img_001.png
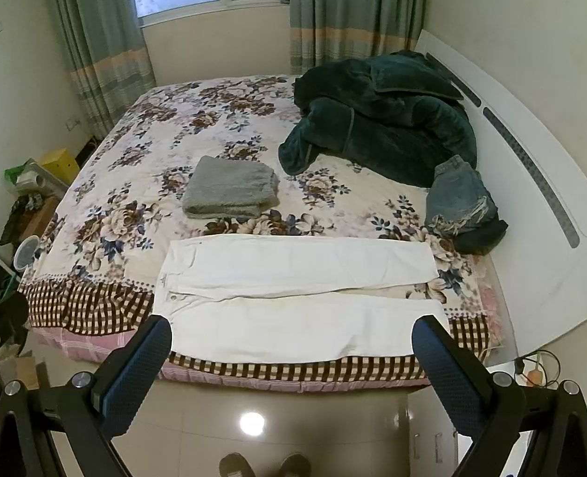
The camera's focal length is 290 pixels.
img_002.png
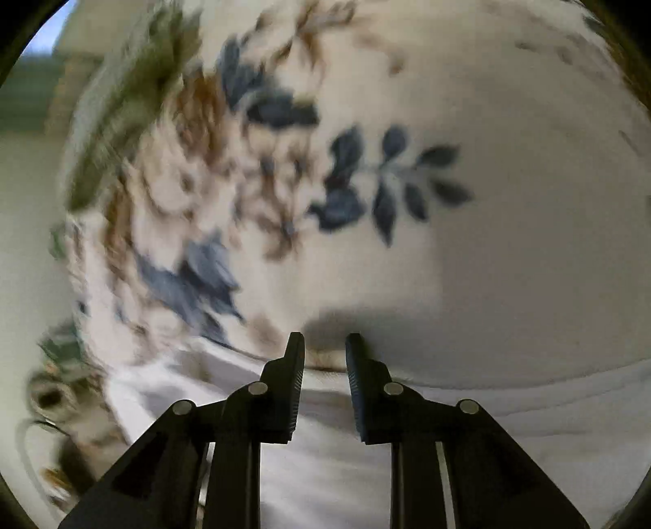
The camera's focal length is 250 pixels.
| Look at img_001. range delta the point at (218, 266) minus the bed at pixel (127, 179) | -23.6 cm |
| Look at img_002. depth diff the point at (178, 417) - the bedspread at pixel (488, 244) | -2.1 cm |
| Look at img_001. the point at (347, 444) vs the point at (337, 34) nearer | the point at (347, 444) |
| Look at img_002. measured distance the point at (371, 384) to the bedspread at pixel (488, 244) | 6.8 cm |
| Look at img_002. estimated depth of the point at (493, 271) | 8.0 cm |
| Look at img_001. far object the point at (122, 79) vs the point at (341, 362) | the point at (122, 79) |
